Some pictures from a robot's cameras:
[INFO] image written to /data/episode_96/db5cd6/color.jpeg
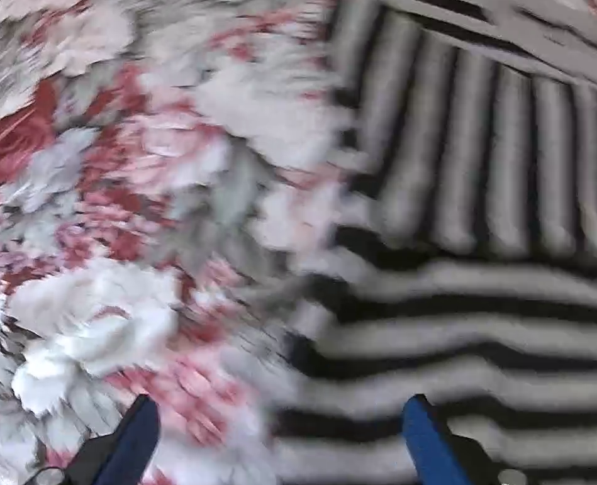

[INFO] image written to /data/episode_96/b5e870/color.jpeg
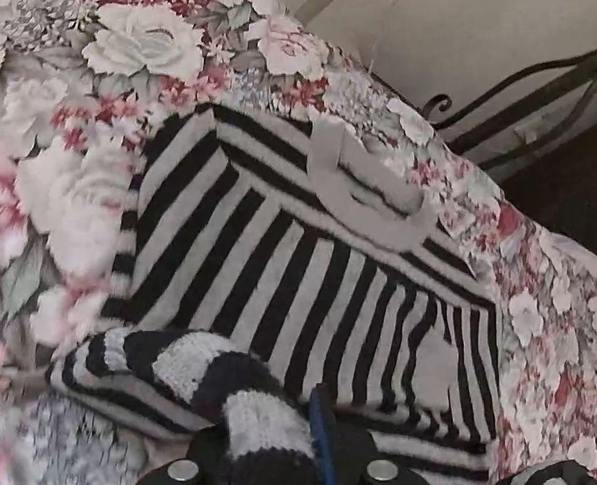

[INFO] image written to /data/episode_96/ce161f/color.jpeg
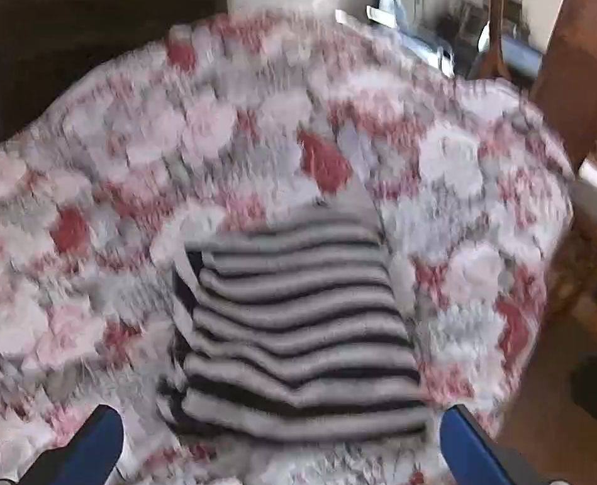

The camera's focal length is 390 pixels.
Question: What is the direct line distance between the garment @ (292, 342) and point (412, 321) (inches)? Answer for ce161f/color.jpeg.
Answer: ~5.1 inches

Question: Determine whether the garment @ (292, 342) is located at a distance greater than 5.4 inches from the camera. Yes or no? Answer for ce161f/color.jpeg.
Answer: yes

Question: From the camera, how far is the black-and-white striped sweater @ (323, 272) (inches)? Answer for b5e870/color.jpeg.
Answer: ~11.5 inches

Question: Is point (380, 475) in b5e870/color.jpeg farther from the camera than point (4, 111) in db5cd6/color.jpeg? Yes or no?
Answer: no

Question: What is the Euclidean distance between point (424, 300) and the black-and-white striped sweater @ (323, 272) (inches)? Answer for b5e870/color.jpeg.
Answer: ~4.8 inches

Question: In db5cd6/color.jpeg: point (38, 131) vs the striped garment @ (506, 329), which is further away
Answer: point (38, 131)

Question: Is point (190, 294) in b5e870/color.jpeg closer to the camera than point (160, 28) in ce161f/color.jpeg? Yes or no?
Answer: yes

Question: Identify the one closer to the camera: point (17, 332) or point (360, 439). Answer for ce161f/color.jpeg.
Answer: point (360, 439)

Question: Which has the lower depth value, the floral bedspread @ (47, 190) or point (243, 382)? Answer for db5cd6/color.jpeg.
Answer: point (243, 382)

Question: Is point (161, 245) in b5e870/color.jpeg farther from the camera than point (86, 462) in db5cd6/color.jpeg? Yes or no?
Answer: yes

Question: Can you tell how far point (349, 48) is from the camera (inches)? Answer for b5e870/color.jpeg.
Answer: ~29.7 inches

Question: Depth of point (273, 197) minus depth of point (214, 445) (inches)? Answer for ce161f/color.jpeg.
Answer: ~8.1 inches

